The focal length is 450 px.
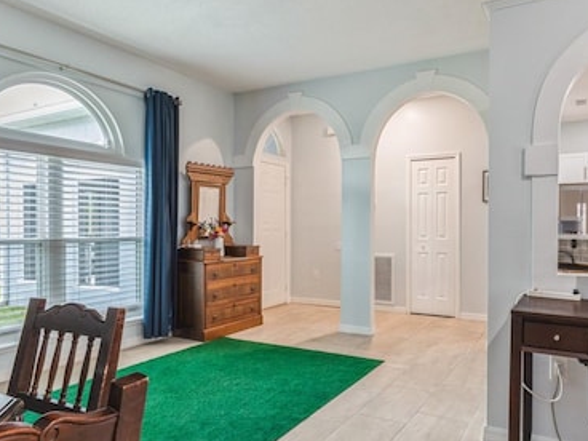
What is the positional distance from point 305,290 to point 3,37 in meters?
4.62

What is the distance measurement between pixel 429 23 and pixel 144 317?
3.77 meters

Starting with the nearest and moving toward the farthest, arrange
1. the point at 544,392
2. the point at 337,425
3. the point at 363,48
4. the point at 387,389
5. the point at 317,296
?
the point at 544,392 → the point at 337,425 → the point at 387,389 → the point at 363,48 → the point at 317,296

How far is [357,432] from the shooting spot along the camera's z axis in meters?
2.60

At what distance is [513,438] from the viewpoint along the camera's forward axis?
1868 mm

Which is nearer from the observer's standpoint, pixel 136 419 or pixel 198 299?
pixel 136 419

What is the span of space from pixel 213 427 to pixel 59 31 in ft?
11.1

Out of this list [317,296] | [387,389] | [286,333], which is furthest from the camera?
[317,296]

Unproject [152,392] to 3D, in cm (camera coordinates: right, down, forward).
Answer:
(-97, 120, 328)

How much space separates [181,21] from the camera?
3.79 meters

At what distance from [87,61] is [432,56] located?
3.18m

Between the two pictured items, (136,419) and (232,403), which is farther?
(232,403)

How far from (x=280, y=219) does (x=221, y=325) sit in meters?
2.27

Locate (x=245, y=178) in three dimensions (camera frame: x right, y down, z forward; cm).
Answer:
(-57, -52, 564)

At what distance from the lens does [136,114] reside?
4.61 metres

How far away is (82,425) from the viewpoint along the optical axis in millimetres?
640

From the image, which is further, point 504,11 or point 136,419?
point 504,11

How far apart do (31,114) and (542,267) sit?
159 inches

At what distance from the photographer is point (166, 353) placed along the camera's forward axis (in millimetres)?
4276

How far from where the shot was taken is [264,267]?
646 centimetres

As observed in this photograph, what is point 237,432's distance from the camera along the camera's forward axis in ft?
8.70

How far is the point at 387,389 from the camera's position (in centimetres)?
324

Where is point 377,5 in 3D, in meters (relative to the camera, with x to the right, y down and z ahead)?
(0.65, -1.62, 3.35)
